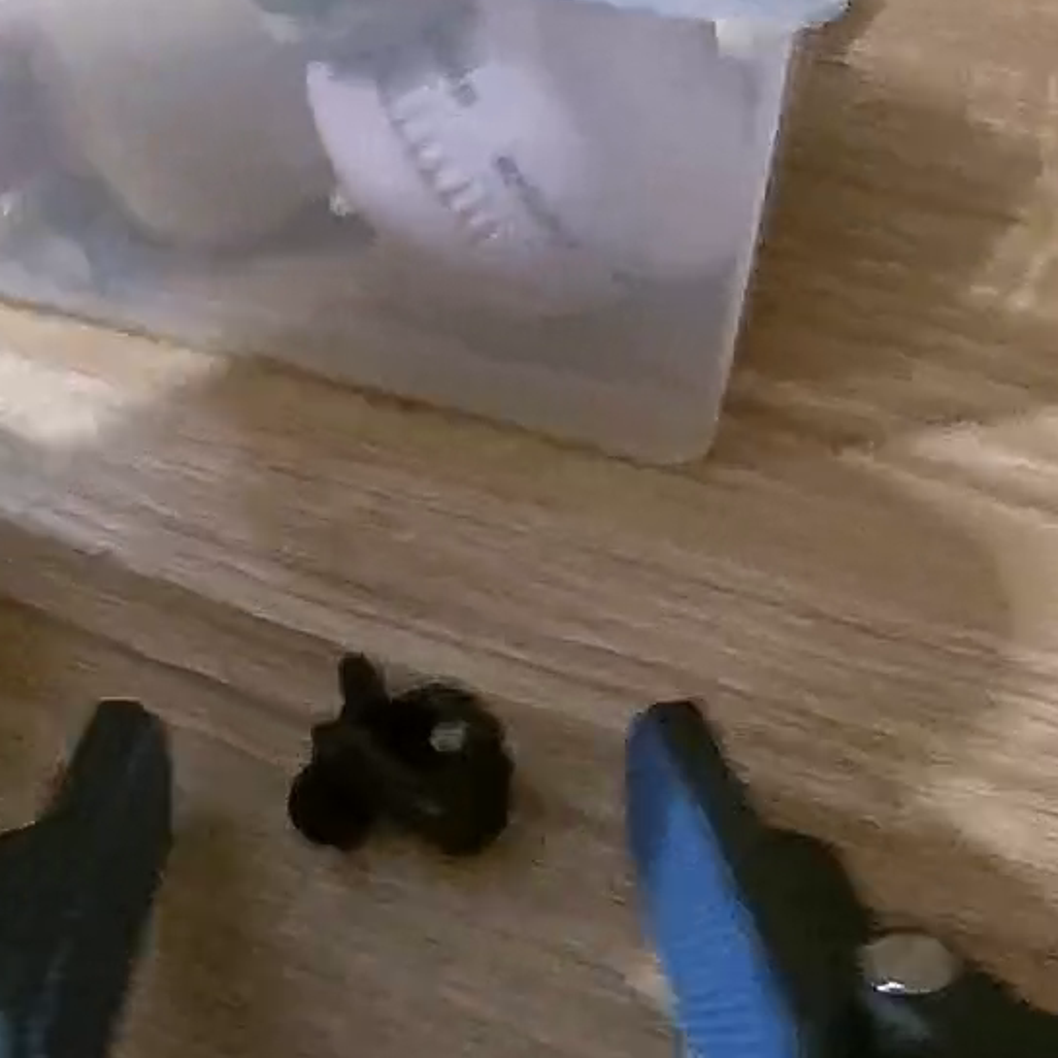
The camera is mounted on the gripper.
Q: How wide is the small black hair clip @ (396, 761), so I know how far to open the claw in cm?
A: Something like 2.2 centimetres.
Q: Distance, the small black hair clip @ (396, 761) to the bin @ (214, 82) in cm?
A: Just about 7.5 centimetres.
